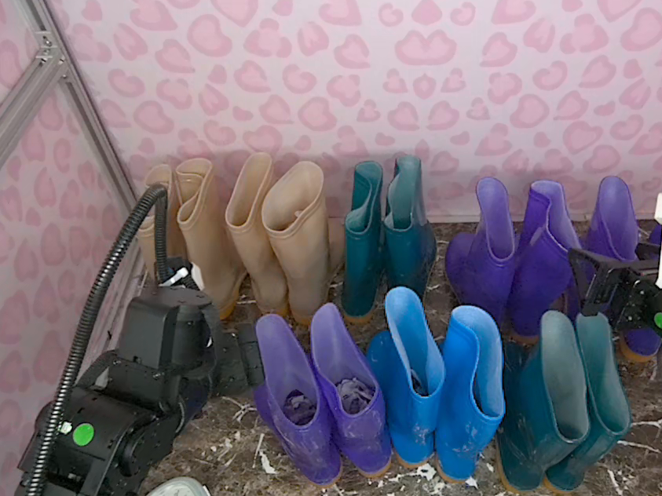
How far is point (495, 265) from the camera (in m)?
0.828
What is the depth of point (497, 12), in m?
0.945
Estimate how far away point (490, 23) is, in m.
0.958
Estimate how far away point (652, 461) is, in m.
0.904
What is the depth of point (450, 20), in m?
0.956
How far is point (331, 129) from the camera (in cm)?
110.7
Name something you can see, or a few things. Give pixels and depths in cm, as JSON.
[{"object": "purple boot shaft in pile", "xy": [549, 238], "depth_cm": 84.1}, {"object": "beige boot with paper stuffing", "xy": [294, 205], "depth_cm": 94.2}, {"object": "teal boot lying in pile", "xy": [411, 246], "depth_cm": 87.3}, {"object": "teal boot standing at back", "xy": [362, 258], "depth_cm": 90.8}]
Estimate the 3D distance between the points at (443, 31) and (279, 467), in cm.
74.8
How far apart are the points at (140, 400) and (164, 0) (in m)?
0.713
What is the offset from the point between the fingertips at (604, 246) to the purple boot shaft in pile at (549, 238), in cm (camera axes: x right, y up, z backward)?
-1.4, 1.9, -17.9
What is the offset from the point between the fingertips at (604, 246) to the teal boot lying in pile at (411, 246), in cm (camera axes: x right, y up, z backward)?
-21.1, 1.0, -21.0
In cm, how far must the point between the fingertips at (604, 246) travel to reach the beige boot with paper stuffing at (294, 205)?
49.1
